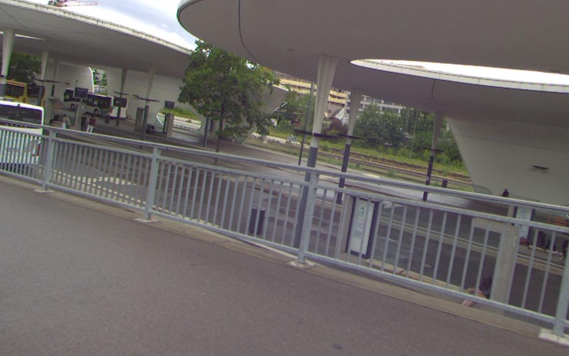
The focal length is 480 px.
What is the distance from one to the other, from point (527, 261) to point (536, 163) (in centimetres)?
2325

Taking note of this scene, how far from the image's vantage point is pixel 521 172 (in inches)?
1608

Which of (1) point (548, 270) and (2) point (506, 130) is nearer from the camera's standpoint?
(1) point (548, 270)

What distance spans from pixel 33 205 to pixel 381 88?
20.8 metres

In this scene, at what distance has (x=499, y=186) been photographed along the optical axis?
42.1 metres

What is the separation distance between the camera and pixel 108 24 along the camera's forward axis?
86.3 feet

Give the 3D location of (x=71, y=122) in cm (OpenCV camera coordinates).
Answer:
(-1869, -481, 4456)

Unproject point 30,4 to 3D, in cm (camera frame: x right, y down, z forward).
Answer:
(-1243, -826, 2474)

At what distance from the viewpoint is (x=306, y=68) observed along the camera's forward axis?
2289 cm

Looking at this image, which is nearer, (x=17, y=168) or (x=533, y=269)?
(x=17, y=168)

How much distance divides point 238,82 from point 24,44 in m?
26.9

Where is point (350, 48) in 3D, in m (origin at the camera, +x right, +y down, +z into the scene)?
(2.01, -3.79, 14.31)

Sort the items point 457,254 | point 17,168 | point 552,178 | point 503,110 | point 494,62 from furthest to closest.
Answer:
point 552,178, point 503,110, point 457,254, point 494,62, point 17,168

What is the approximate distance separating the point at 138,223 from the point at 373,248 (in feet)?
28.3

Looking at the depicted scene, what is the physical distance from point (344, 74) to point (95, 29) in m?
13.6

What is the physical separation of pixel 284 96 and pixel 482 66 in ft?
141

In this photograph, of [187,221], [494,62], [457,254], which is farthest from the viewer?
[457,254]

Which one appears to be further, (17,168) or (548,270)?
(548,270)

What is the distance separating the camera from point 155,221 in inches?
750

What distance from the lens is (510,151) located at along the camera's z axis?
41296 mm

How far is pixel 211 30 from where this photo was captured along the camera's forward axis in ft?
60.1

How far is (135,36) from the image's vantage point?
27544 mm

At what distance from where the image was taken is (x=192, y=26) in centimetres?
1909
